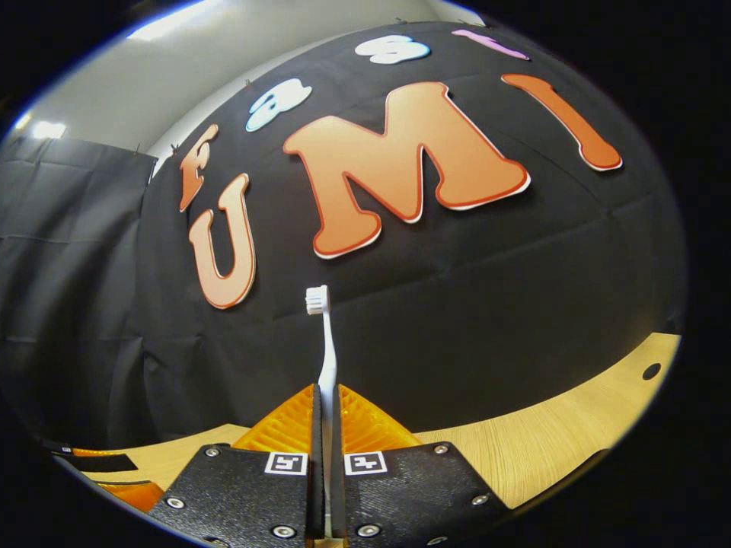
(1) i need the depth for pixel (x=529, y=297)
(in cm)
Solution: About 27.8 centimetres
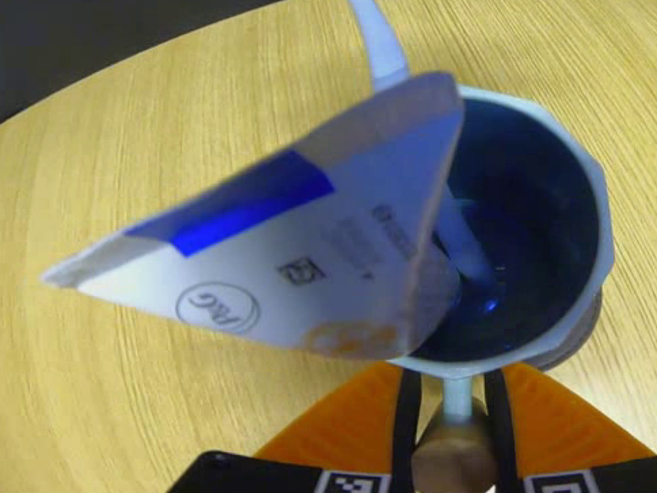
(2) i need the depth for pixel (x=327, y=35)
(in cm)
Solution: About 32.6 centimetres
